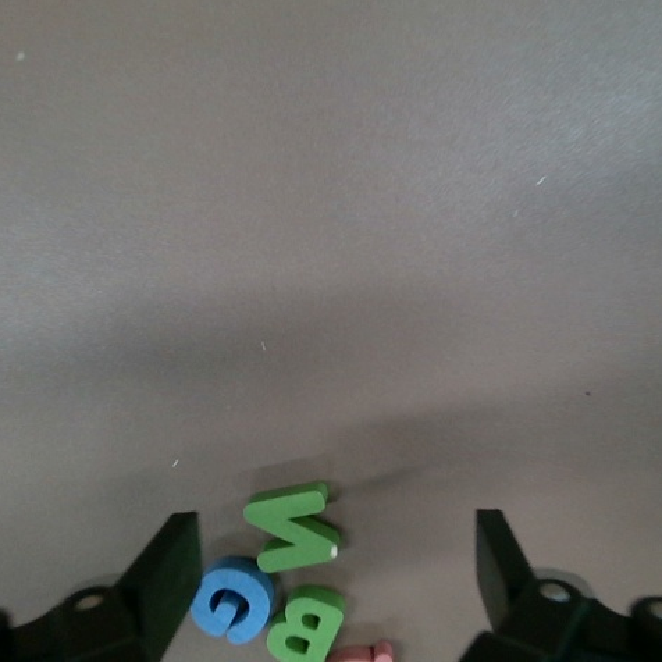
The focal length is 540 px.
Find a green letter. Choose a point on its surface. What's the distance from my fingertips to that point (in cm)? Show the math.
Where the fingertips would meet: pixel (337, 526), depth ≈ 16.4 cm
Green letter: pixel (306, 543), depth ≈ 20.7 cm
Ahead = object depth - fingertip depth = 20.7 - 16.4 = 4.3 cm
Right of the fingertips ≈ -1.5 cm
Down from the fingertips ≈ 2.2 cm
Distance = √(ahead² + right² + down²) = √(4.3² + (-1.5)² + 2.2²) = 5.1 cm
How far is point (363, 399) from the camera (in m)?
0.205
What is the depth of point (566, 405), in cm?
20.4
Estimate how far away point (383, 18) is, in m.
0.185
